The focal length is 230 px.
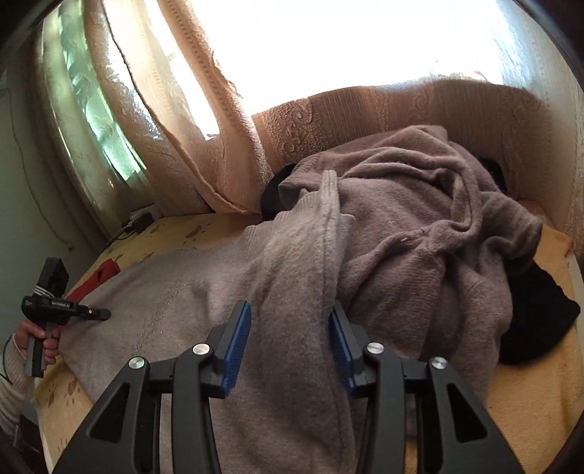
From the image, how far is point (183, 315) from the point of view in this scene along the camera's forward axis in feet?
0.708

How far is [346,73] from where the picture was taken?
218 millimetres

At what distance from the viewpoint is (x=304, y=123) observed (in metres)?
0.291

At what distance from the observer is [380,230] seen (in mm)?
135

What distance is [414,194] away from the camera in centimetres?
14.8

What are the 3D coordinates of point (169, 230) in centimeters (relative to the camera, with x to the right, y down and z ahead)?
(-29.4, -4.7, 50.2)

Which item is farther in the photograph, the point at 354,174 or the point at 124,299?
the point at 124,299

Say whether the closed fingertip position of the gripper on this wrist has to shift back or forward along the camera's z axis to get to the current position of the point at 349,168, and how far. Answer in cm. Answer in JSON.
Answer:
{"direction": "forward", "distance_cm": 8.2}

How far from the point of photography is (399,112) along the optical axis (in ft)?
0.713

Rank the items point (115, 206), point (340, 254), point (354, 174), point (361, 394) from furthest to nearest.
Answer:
point (115, 206) > point (354, 174) > point (340, 254) > point (361, 394)

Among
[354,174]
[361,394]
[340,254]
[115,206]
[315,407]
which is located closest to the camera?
[361,394]

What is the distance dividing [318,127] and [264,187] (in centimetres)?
12.0

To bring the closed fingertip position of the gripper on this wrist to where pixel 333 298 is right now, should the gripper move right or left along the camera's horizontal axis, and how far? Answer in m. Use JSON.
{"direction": "right", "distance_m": 0.021}

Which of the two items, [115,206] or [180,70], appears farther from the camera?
[115,206]

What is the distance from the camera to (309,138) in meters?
0.306

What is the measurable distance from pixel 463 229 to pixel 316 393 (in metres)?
0.127

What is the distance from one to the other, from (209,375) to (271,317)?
5.8 cm

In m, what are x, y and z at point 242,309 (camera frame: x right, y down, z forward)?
(-0.023, 0.031, 0.111)

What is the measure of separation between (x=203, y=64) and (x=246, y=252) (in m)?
0.239

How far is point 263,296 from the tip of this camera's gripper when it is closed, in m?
0.020

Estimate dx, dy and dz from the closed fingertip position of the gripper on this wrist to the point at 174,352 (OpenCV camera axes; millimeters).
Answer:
(-110, 63, 51)

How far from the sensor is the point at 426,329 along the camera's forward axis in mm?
91

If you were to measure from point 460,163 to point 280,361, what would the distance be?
0.183 m

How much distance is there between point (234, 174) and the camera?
32.4 centimetres

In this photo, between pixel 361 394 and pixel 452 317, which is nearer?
pixel 361 394

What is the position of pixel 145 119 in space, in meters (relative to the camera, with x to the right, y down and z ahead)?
(-0.272, -0.249, 0.311)

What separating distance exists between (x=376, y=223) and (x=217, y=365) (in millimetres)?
123
